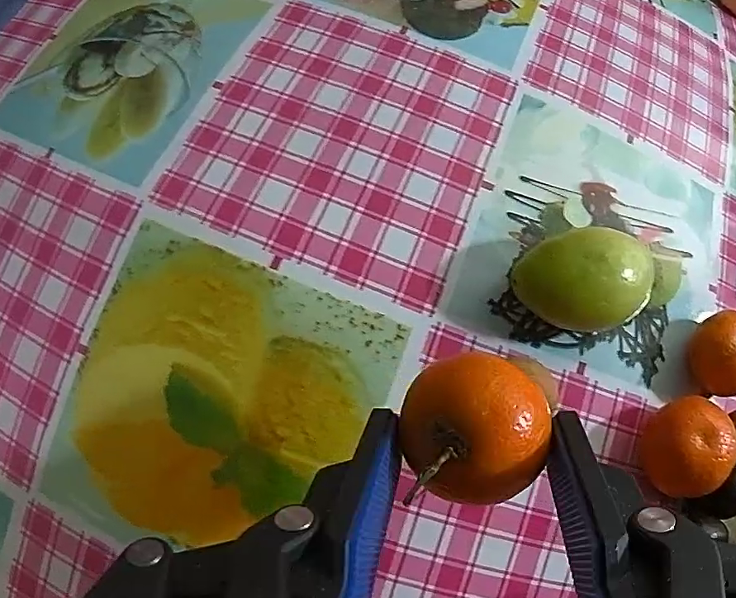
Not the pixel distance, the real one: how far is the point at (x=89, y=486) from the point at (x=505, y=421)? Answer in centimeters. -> 15.3 cm
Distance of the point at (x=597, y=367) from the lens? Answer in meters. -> 0.186 m
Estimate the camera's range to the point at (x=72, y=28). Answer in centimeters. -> 21.4 cm
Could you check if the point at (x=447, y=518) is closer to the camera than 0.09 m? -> nope
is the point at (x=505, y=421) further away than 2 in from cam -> yep
